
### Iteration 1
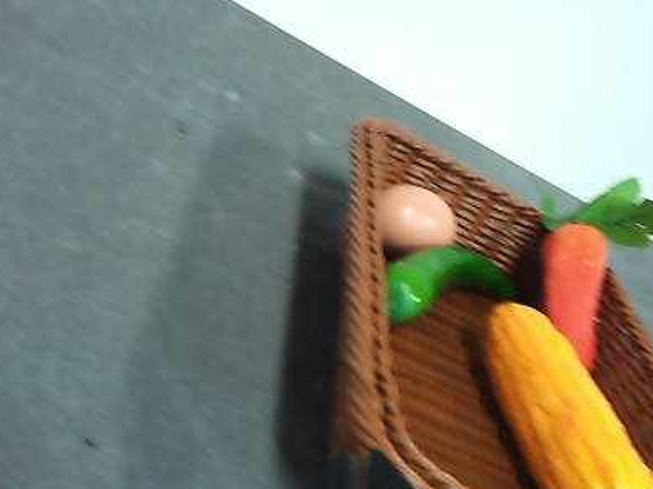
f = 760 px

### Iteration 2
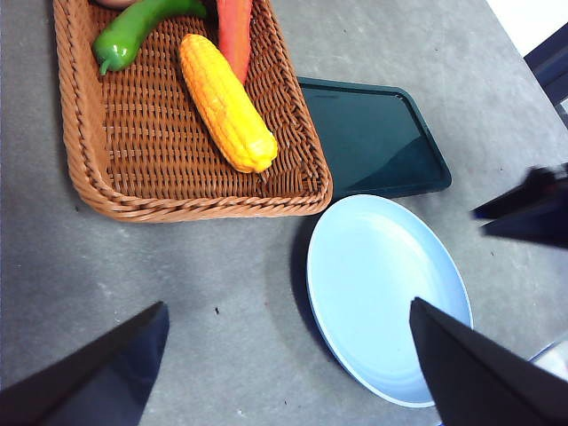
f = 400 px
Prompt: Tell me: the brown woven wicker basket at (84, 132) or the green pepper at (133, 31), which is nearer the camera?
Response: The brown woven wicker basket

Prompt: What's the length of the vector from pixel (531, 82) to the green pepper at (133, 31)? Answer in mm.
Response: Approximately 894 millimetres

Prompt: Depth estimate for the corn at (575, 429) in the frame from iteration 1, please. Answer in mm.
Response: Approximately 323 millimetres

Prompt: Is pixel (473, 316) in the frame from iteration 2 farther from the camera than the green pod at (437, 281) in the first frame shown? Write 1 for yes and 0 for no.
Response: 1

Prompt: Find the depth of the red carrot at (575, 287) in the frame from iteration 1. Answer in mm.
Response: Approximately 430 millimetres

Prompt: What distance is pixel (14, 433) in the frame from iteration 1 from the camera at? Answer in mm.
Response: Approximately 240 millimetres

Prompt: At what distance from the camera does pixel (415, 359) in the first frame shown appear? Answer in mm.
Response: Approximately 375 millimetres

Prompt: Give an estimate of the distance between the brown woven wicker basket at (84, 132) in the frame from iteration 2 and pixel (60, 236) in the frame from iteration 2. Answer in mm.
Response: Approximately 78 millimetres

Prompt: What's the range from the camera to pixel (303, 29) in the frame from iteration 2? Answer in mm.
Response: Approximately 540 millimetres

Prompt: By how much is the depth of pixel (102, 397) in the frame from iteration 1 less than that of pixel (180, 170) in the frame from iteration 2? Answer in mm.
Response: 67 millimetres

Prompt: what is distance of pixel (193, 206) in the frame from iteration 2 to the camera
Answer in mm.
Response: Approximately 264 millimetres

